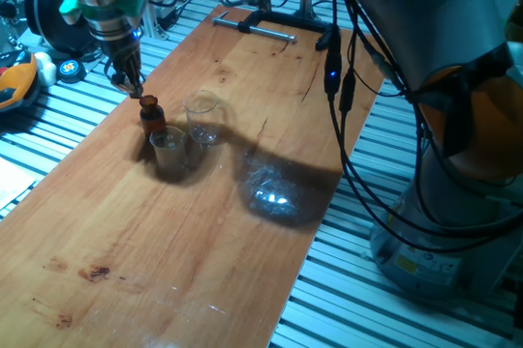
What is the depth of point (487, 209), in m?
0.631
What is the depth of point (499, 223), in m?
0.633
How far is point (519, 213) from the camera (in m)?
0.650
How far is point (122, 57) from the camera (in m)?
0.841
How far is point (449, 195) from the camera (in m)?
0.647
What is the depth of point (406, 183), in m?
0.715
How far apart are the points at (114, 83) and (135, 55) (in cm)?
7.5
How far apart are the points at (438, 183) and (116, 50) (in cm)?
60.0
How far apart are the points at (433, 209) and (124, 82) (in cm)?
59.5
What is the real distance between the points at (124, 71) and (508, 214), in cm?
69.9
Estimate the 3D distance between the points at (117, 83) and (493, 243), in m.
0.696
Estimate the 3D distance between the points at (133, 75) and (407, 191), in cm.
56.4
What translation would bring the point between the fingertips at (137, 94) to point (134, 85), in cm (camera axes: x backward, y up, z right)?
4.8, 0.9, 0.5
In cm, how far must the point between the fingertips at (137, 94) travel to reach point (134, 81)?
5.7
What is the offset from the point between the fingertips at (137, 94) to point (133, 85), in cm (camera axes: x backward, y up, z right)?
5.7, 0.8, 0.5
